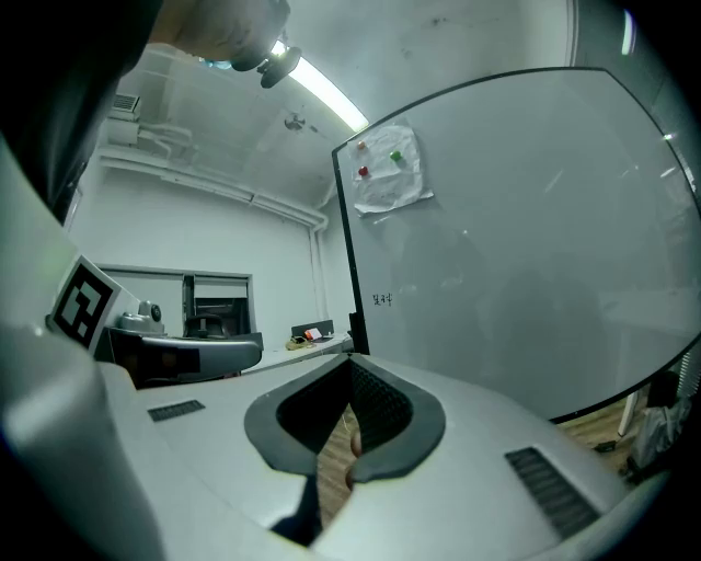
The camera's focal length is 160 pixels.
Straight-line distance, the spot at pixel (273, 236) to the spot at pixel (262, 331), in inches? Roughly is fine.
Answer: around 58 inches
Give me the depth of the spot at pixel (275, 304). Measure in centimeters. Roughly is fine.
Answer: around 226 centimeters
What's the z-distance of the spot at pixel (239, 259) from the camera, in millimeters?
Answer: around 2029 millimeters
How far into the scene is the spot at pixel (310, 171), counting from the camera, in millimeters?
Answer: around 2659 millimeters
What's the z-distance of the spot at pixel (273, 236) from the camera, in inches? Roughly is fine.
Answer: around 98 inches
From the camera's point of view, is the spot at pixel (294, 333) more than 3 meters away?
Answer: no
